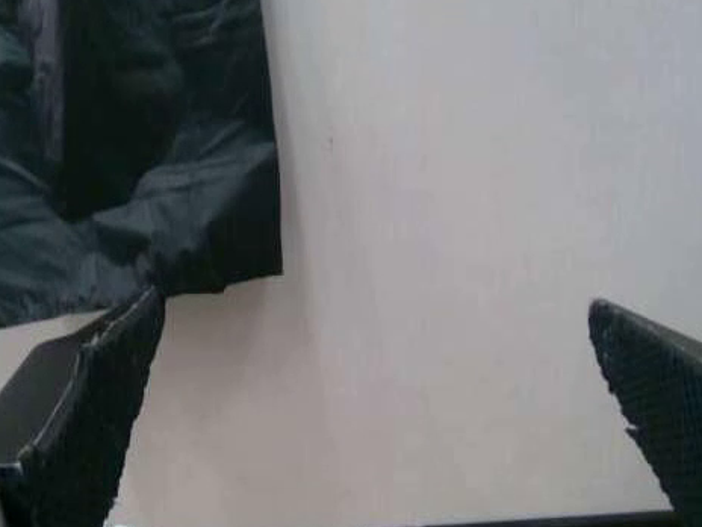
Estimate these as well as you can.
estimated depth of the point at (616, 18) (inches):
19.7
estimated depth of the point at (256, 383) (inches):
23.6
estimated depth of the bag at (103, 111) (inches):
17.3
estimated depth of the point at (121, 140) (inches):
17.6
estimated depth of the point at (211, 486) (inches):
25.2
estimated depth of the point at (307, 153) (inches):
20.8
